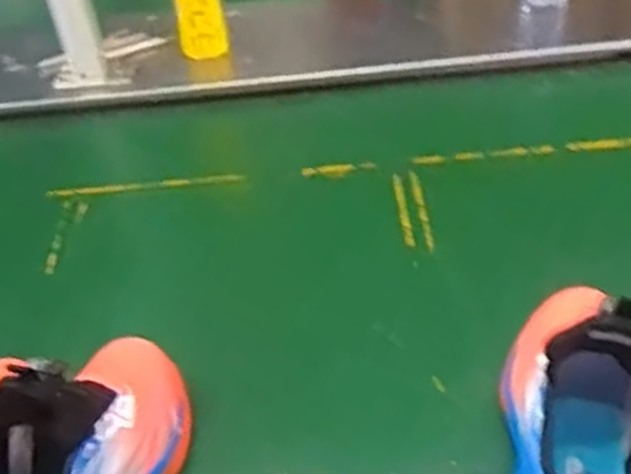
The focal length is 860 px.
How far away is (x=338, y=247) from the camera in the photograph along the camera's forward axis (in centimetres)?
89.1

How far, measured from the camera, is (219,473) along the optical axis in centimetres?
67.9

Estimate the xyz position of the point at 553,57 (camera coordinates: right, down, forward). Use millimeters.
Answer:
(313, -231, 1161)

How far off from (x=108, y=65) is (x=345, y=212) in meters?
0.441

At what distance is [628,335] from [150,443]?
35.9 centimetres

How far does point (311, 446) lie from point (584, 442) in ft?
0.717

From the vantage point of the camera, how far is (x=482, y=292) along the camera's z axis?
0.827m

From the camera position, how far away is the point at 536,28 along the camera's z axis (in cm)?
125.5

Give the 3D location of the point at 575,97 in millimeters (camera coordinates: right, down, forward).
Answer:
(321, -168, 1083)

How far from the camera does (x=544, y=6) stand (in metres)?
1.235

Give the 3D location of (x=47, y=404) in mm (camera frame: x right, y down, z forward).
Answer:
(-179, 113, 567)

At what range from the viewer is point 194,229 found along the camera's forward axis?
971 mm

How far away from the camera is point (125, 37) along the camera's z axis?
126.5cm

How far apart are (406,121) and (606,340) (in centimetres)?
56.8

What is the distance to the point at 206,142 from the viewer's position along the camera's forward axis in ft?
3.606

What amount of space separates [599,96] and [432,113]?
0.205m

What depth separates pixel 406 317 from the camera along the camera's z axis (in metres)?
0.791
